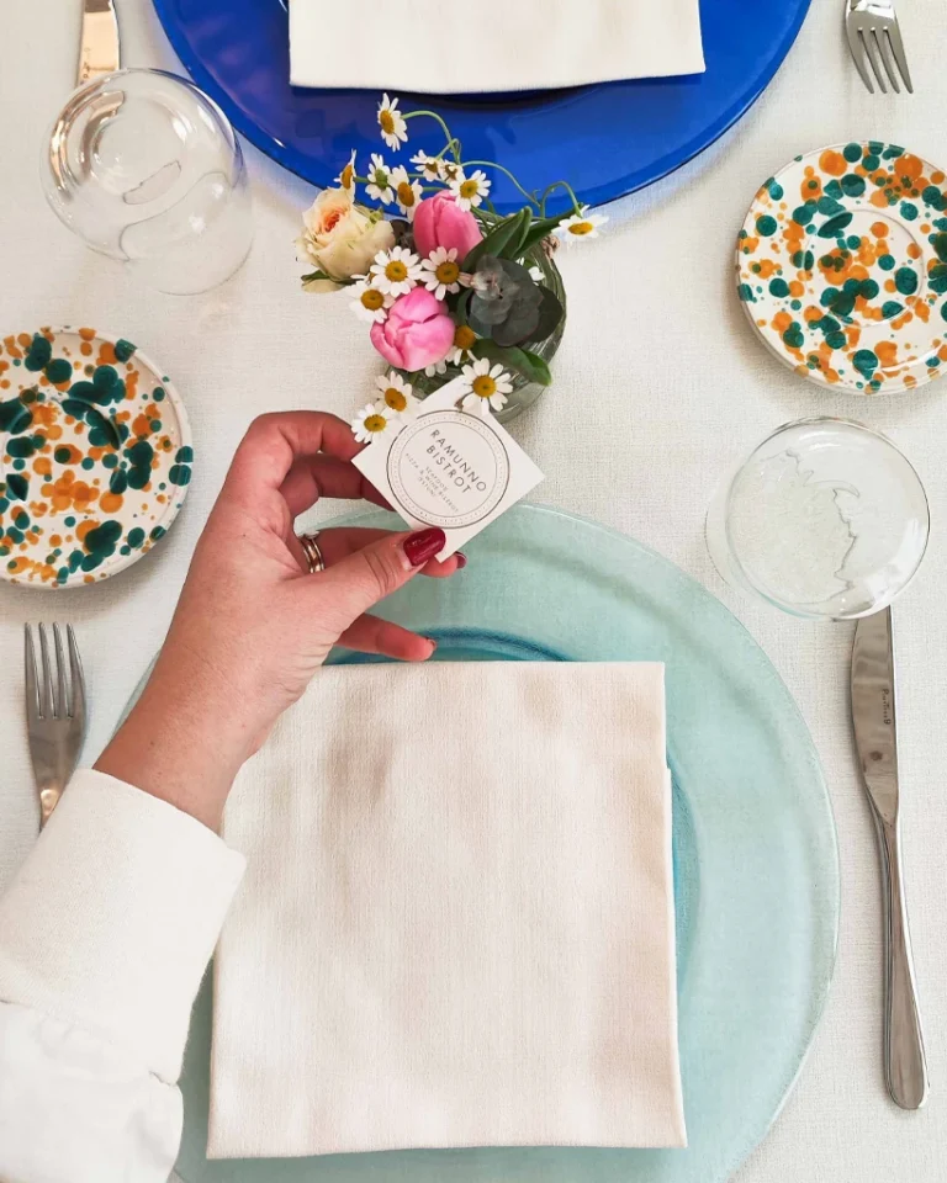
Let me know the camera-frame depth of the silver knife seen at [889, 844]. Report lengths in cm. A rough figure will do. about 60 centimeters
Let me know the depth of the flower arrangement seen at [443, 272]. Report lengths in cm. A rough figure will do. about 49 centimeters
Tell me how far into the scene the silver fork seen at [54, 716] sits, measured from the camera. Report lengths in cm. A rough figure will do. about 63 centimeters
